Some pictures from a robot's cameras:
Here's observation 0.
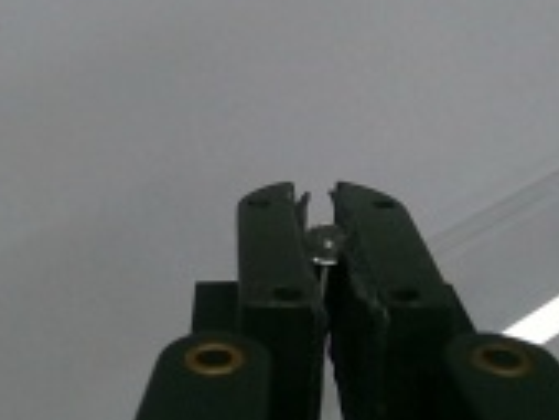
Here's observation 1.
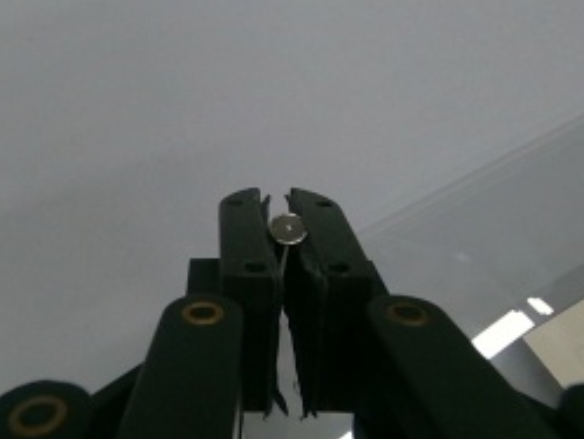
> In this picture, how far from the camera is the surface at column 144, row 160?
15.5 centimetres
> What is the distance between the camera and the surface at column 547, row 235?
18.2 centimetres
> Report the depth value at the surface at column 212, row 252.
15.1 centimetres
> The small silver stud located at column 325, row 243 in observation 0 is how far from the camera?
10.0 centimetres
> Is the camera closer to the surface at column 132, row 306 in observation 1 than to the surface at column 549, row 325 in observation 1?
yes
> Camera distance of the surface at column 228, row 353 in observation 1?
6.4 centimetres
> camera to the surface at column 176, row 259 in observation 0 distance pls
16.2 centimetres
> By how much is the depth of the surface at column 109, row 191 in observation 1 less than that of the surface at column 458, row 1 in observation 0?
5.8 centimetres
